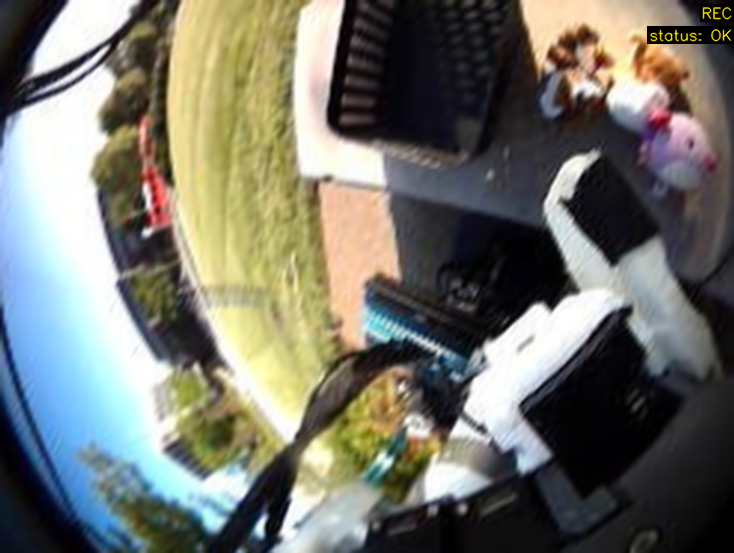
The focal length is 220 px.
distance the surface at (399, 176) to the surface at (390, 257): 2.8ft
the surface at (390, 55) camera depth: 1.1ft
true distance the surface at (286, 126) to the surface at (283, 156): 0.8ft
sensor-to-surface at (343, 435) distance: 5.4ft
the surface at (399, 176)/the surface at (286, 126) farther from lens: the surface at (286, 126)
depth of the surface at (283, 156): 5.2ft
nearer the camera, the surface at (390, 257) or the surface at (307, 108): the surface at (307, 108)
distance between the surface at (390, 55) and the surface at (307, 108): 1.0ft
